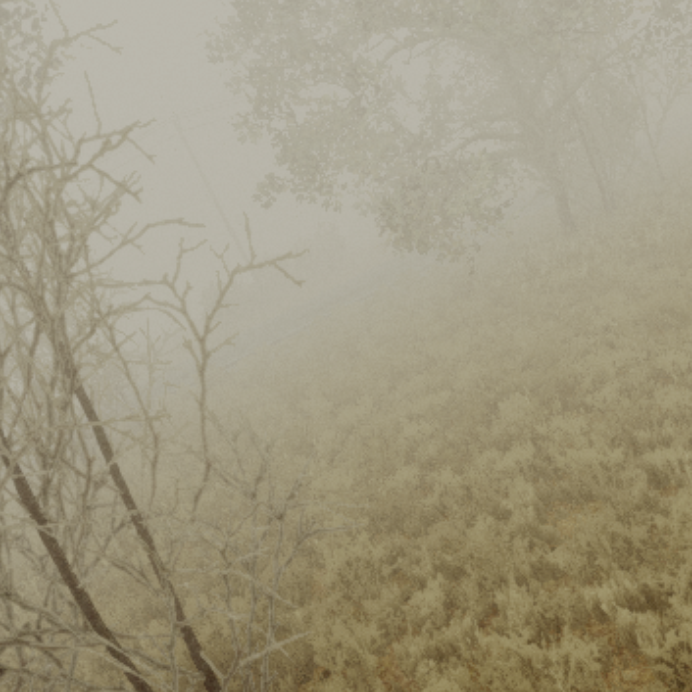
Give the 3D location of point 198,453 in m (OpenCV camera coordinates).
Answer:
(-1.24, 0.92, 5.47)

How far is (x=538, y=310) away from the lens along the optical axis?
12.1 m

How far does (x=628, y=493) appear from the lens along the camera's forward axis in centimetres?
575

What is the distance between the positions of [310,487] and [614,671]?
4.92 meters

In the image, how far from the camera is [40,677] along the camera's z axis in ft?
14.6

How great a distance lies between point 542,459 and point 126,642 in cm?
528

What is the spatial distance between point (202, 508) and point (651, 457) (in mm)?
7104

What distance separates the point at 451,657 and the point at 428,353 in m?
8.34

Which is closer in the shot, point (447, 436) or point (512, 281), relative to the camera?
point (447, 436)

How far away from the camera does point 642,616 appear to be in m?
4.38

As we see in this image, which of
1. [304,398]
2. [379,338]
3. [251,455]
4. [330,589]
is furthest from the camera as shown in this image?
[379,338]

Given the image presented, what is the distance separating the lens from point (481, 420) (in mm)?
8369

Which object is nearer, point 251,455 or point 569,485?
point 569,485

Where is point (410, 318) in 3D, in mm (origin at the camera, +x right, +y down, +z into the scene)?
(1588, -671, 14985)

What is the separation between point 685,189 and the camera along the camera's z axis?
14.4 m

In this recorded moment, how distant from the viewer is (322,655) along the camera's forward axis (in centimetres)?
581

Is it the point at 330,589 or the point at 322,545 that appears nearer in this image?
the point at 330,589

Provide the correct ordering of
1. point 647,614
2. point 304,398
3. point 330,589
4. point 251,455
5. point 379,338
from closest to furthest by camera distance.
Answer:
point 647,614, point 330,589, point 251,455, point 304,398, point 379,338

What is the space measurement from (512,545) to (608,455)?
1.29m

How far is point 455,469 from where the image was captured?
757cm

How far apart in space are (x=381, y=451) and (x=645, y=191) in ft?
44.4

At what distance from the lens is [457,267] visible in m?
21.0
